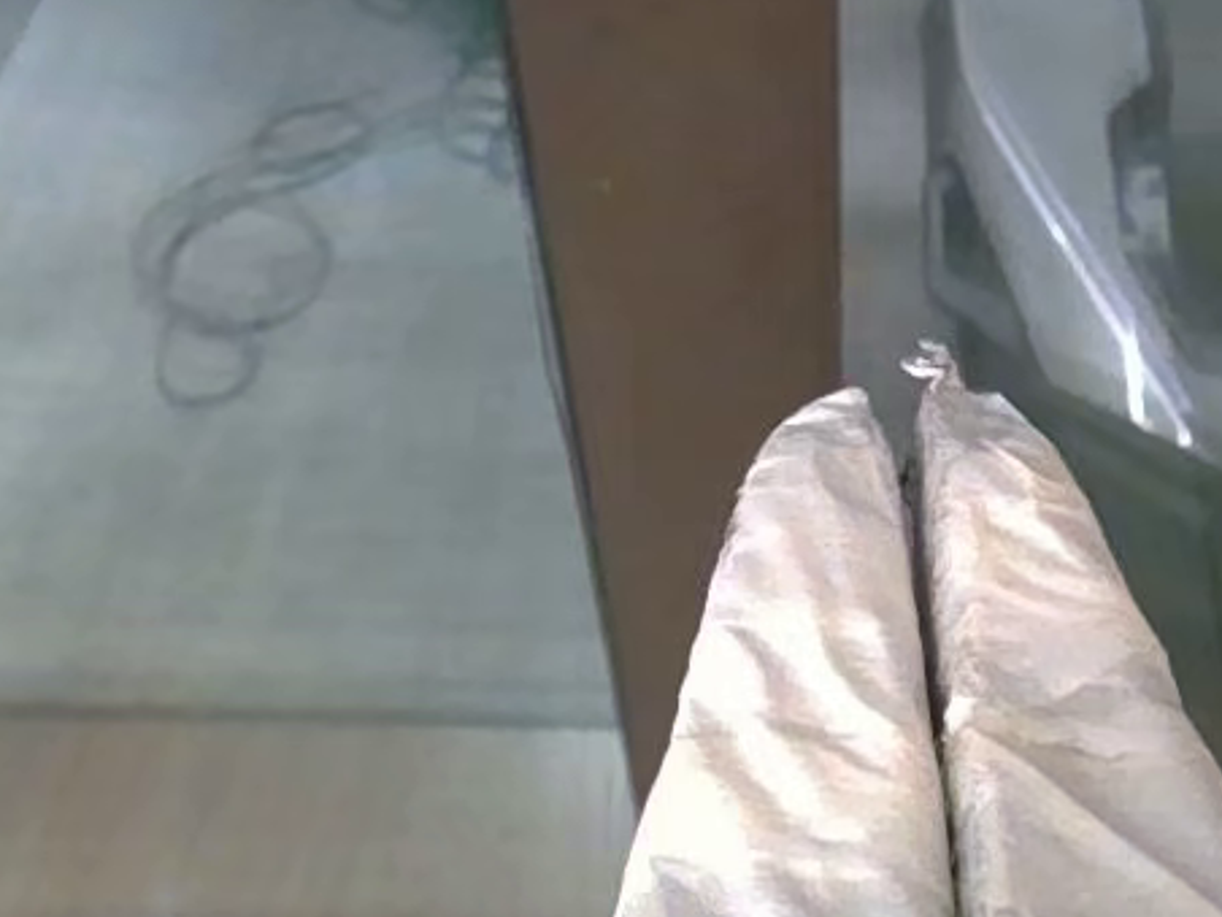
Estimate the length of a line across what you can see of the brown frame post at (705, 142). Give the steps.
True size ≈ 8.4 cm
Edge pixels: (527, 171), (837, 121)
Size in the image = √((837 - 527)² + (171 - 121)²) = 314 px
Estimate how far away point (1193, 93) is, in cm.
53.1
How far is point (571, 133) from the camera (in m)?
0.470
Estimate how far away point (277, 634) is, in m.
0.790
